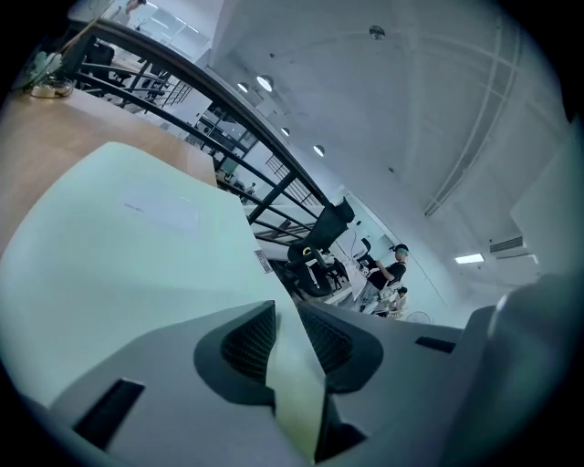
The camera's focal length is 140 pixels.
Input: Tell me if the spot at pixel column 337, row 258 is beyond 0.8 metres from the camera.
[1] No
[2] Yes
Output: 2
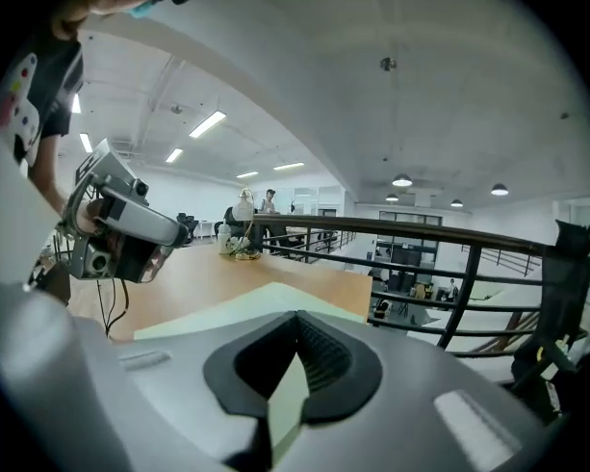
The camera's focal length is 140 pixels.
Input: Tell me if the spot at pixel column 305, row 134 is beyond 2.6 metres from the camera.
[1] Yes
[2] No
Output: 2
